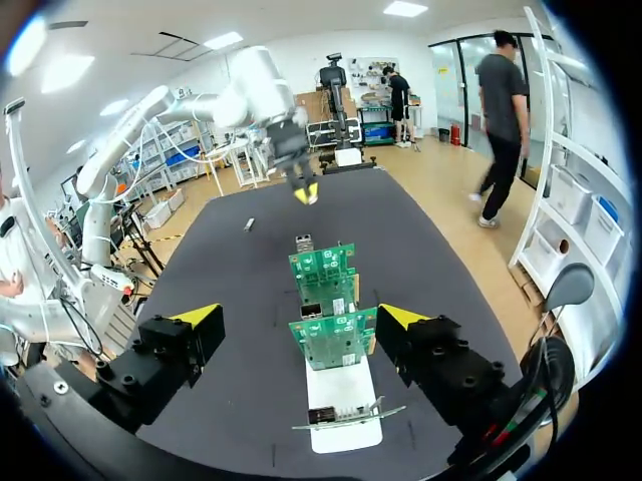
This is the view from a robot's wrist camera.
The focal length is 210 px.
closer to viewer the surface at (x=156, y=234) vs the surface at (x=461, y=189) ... surface at (x=461, y=189)
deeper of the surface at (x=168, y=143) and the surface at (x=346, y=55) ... surface at (x=168, y=143)
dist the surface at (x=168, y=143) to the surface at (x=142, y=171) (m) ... 0.91
